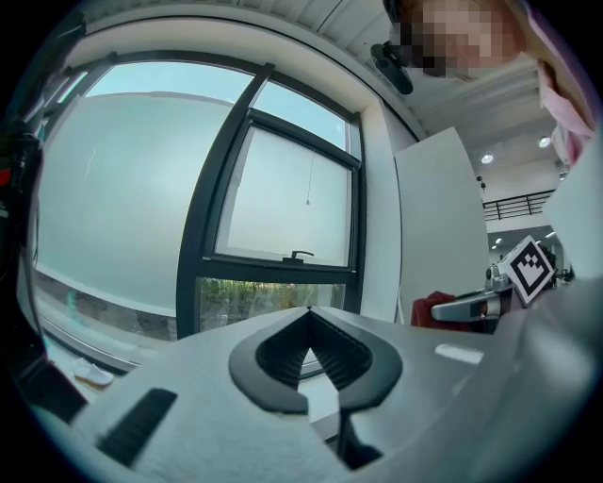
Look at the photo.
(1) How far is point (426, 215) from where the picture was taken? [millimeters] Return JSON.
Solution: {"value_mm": 597}
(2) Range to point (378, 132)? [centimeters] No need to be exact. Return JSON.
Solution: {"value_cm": 92}
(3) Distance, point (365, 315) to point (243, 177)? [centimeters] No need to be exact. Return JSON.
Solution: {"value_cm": 108}
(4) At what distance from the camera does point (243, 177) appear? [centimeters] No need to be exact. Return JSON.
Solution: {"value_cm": 69}
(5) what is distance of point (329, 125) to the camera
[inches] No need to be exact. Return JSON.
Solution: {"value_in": 40}
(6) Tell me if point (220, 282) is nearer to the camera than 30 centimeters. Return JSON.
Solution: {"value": false}
